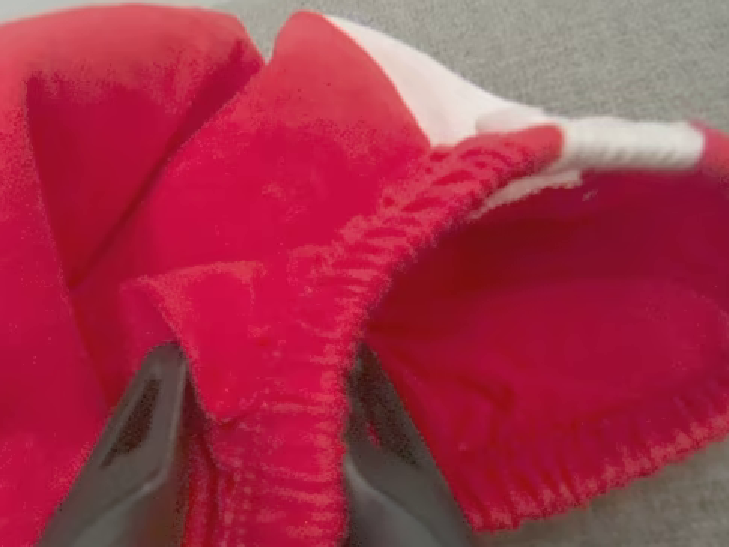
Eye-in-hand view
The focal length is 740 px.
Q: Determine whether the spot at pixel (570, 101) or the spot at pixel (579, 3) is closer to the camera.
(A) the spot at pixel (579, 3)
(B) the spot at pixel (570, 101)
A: (B) the spot at pixel (570, 101)
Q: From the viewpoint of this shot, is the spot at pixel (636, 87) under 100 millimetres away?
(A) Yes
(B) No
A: (B) No
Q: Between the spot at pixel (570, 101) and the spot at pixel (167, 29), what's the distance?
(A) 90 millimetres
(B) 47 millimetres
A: (A) 90 millimetres
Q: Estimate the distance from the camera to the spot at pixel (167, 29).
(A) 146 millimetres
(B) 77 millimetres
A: (A) 146 millimetres
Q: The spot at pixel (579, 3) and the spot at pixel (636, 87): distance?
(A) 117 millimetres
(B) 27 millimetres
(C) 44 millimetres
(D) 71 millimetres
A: (C) 44 millimetres
